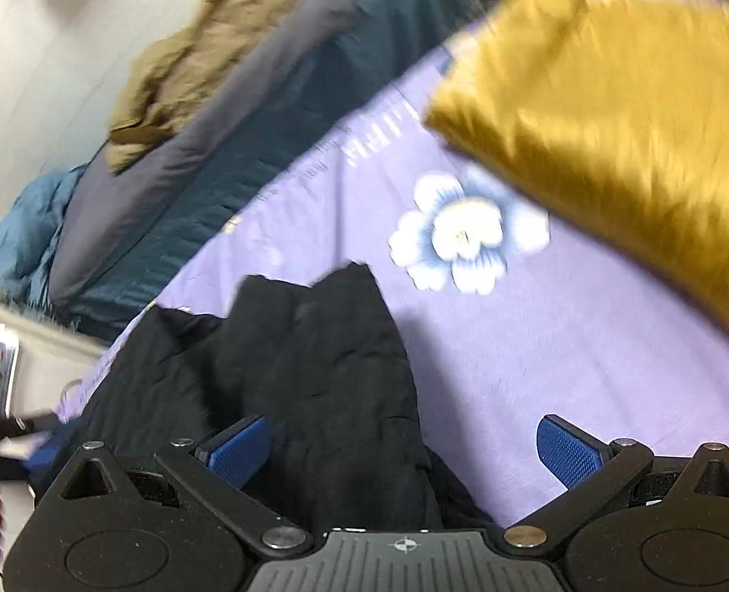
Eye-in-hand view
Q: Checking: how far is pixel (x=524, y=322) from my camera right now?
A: approx. 288 millimetres
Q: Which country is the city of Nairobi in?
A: Kenya
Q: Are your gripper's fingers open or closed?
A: Open
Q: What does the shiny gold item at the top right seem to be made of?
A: It seems to be made of a smooth, satin-like fabric.
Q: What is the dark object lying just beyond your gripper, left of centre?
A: It is a piece of black fabric, possibly a garment.
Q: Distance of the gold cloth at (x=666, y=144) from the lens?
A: approx. 202 millimetres
